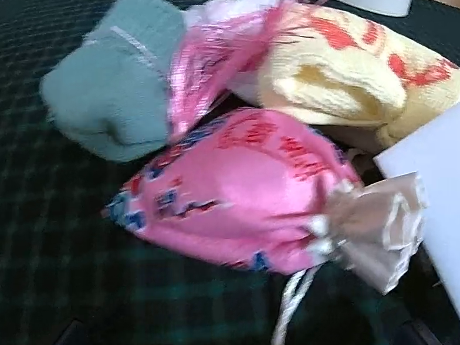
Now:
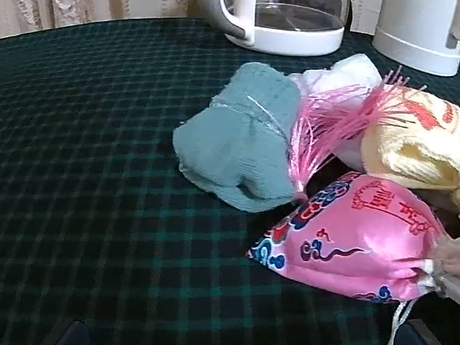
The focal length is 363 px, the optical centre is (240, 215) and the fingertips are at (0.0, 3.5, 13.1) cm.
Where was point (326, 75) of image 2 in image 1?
[230, 3]
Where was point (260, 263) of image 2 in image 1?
[116, 223]
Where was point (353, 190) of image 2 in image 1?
[226, 126]
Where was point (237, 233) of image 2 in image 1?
[101, 189]
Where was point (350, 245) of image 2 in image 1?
[208, 196]
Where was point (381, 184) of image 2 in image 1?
[263, 116]
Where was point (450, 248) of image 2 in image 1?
[353, 200]
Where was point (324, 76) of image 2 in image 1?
[227, 4]
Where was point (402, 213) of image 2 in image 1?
[283, 151]
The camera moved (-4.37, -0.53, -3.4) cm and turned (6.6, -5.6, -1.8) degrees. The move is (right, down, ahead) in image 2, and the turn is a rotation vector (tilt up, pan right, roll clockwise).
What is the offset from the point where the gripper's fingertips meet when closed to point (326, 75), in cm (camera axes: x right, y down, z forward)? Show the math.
In image 1: (230, 3)
Lens distortion: too large to triangulate
Depth ≈ 23.6 cm
Right of the camera ≈ 6.0 cm
Down from the camera ≈ -9.8 cm
Offset = (right, down, depth) - fingertips = (6.0, -9.8, 23.6) - (0.0, 3.5, 13.1) = (6.0, -13.3, 10.5) cm
Between the fingers? no
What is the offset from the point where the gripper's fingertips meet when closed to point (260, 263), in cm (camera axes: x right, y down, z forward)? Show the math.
In image 1: (116, 223)
Lens distortion: small
Without the rotation = (116, 223) rotated by (-6.6, 5.6, 1.8) degrees = (153, 261)
Parallax in x = 153 - 260 = -107 px
Pixels from centre = 153 - 240 = -87 px
Depth = (focal length * move right - pixels from centre * move ahead) / parallax = (363 * (-4.37) - (-87) * (-3.4)) / (-107) = (-1586.31 - 295.8) / (-107) = -1882.11 / (-107) = 17.6 cm
Right of the camera = (x - centre x) * depth / focal length = (260 - 240) * 17.6 / 363 = 1.0 cm
Down from the camera = (y - centre y) * depth / focal length = (263 - 215) * 17.6 / 363 = 2.3 cm
Offset = (right, down, depth) - fingertips = (1.0, 2.3, 17.6) - (0.0, 3.5, 13.1) = (1.0, -1.2, 4.5) cm
Between the fingers? no
